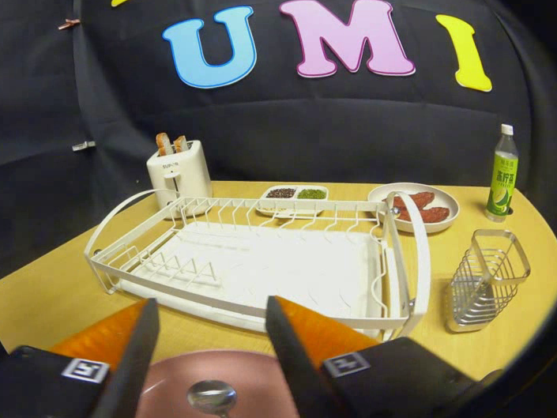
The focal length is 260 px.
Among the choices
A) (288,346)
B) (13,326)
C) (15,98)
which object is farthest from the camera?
(15,98)

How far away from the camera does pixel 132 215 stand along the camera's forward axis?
608 millimetres

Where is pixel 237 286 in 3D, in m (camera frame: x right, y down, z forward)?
(-0.050, 0.117, 0.324)

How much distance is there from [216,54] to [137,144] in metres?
0.484

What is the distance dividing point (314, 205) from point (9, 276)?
0.677 m

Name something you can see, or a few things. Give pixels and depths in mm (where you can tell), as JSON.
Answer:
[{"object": "toaster", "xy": [178, 172], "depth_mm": 500}, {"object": "pink plate", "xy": [174, 416]}, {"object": "two-part tray", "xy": [295, 197]}, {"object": "spoon", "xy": [216, 408]}, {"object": "rack", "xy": [254, 258], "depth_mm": 382}, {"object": "green bottle", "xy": [503, 176]}]

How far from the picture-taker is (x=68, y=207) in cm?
72.5

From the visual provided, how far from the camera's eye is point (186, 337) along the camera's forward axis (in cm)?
24.4

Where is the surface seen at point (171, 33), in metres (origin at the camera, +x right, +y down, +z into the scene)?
(-0.305, -0.672, 0.613)

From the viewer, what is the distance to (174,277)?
348mm

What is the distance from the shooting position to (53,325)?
8.66 inches

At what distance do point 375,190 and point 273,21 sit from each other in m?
0.604

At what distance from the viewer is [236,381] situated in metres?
0.179

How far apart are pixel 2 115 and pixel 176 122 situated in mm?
657

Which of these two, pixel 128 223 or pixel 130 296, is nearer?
pixel 130 296

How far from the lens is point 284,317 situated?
0.122 metres

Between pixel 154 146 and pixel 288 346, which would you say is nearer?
pixel 288 346

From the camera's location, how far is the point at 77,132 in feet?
2.408
